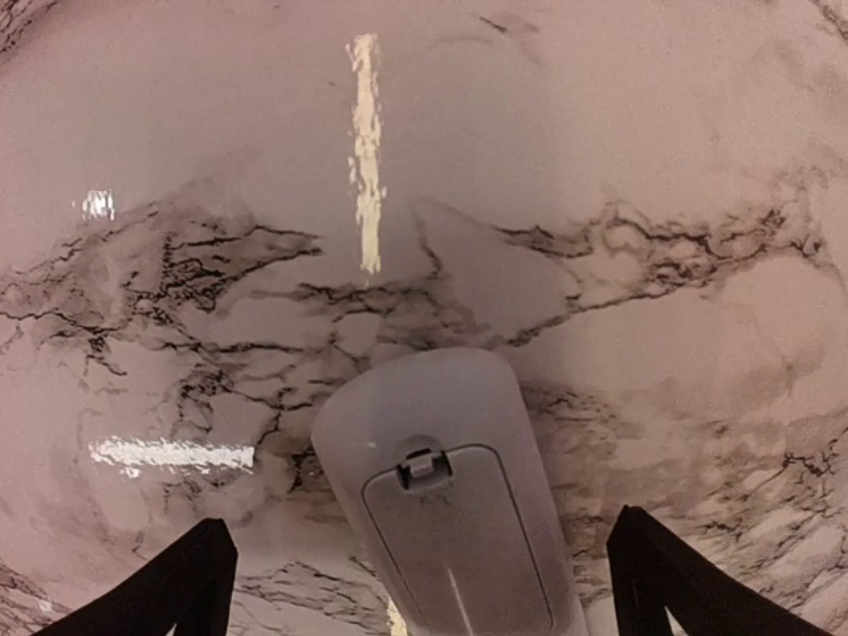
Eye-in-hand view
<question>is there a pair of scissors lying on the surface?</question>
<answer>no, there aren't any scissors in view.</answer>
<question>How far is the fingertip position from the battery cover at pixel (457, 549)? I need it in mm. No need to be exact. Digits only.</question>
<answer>8</answer>
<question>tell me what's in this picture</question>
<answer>a white plastic device, likely a remote, lies with its battery cover facing up on a glossy marble-patterned surface, with two dark gripper fingers at the bottom edge.</answer>
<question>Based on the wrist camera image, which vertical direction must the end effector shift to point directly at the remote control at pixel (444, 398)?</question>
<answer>up</answer>
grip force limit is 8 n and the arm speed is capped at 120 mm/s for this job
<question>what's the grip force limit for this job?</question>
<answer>the grip force limit is 8 n.</answer>
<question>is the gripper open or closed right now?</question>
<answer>it's open</answer>
